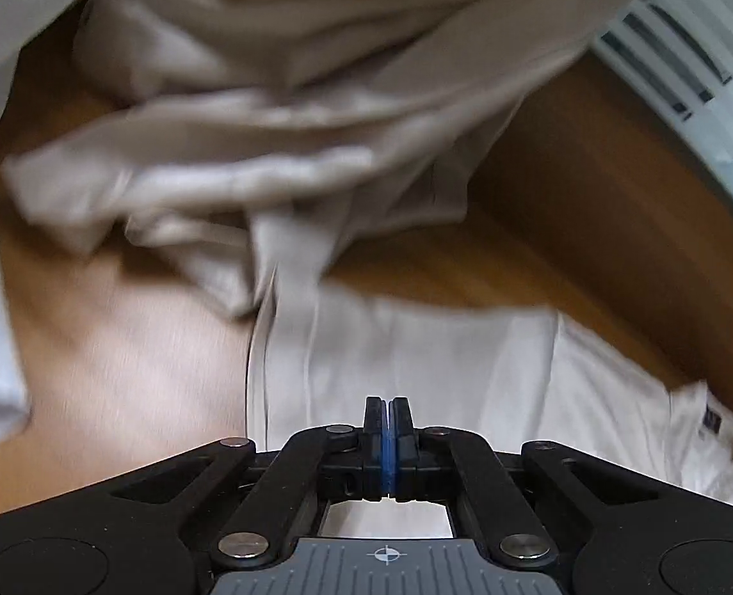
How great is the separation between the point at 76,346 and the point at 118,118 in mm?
107

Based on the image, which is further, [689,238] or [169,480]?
[689,238]

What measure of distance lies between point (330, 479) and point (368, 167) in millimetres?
147

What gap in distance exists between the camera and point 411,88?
204mm

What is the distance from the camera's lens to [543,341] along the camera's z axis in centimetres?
28.4

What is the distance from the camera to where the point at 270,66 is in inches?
8.78

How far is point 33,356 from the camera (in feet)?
0.516

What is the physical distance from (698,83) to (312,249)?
258mm

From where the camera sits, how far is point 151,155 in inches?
7.80

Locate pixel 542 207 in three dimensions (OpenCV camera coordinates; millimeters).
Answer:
(126, -64, 323)

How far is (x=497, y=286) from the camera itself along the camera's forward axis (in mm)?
294

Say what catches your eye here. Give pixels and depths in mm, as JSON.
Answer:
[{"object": "beige garment", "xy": [277, 102], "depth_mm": 209}, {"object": "wooden table", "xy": [123, 359], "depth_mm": 177}, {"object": "white shirt", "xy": [456, 359], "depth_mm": 250}]

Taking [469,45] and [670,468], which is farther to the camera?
[670,468]

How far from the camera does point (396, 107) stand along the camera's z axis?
7.87 inches

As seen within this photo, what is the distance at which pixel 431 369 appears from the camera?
9.44 inches

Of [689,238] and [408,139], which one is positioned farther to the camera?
[689,238]

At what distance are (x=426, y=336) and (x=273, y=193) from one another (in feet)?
0.350

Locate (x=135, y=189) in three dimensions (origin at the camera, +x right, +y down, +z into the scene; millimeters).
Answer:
(-101, -46, 188)
